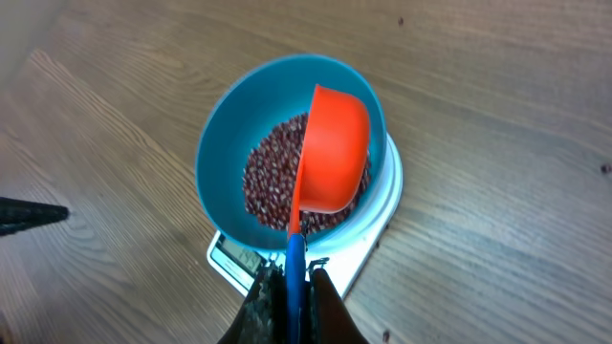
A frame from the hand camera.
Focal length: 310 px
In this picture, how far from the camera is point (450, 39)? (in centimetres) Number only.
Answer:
33.6
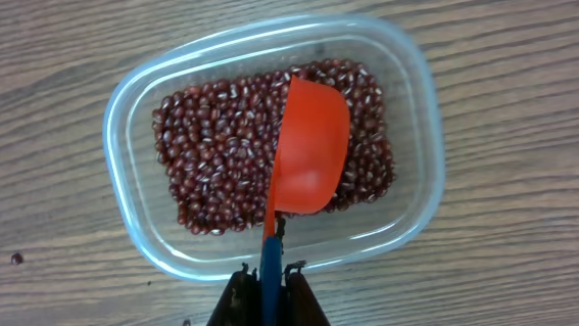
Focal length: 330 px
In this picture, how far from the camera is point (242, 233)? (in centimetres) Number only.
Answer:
23.8
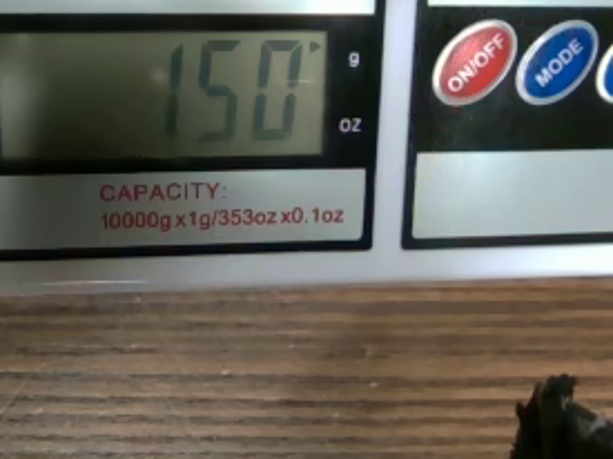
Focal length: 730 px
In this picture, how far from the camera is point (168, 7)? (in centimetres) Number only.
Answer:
10.7
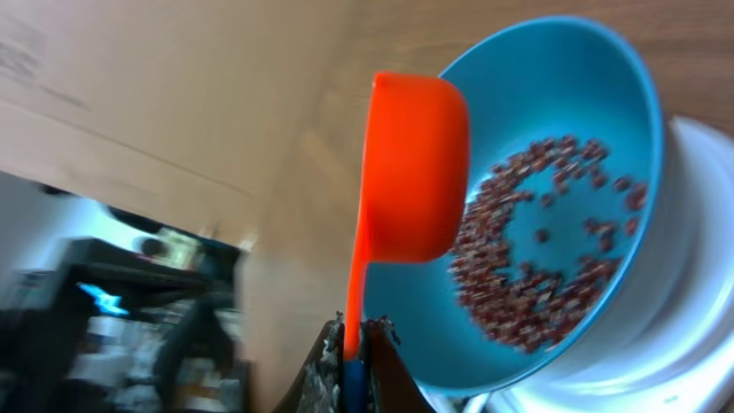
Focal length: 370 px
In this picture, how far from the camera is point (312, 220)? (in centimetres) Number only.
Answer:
62.8
